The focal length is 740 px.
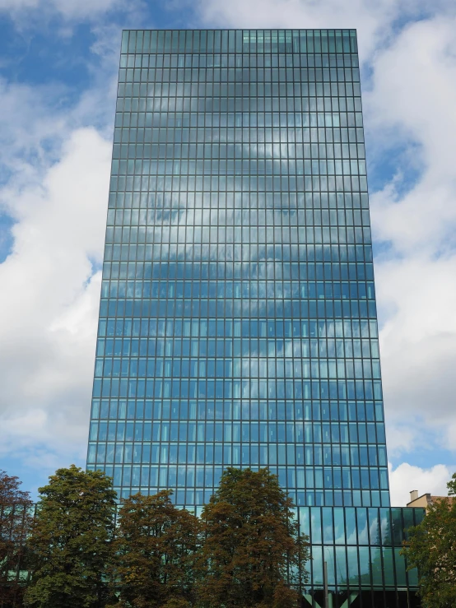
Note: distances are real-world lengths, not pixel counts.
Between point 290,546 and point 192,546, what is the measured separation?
31.6 ft

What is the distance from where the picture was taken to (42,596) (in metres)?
60.2

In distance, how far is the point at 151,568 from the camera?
60.7 meters

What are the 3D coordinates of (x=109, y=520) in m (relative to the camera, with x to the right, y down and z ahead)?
(-11.25, 20.62, 70.19)

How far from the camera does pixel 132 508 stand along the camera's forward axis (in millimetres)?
63719

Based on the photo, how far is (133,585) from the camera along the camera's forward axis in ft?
197

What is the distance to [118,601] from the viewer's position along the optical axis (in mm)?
62031

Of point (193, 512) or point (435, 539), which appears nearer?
point (435, 539)

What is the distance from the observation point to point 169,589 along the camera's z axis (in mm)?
60156

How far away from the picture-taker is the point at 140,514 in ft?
209

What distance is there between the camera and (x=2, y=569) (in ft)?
214

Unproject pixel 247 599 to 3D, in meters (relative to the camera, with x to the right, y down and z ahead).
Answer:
(1.51, 23.10, 57.59)

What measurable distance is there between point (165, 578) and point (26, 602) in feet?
38.0

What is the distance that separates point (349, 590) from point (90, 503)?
28.2 m

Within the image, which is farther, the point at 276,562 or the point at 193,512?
the point at 193,512

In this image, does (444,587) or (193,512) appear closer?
(444,587)

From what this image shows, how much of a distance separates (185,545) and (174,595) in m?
4.42

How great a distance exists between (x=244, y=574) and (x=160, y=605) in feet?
26.2

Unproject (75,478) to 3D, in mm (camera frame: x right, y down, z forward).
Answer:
(-13805, 15777, 66625)

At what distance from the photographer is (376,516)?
3054 inches

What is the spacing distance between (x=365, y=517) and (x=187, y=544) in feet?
77.7
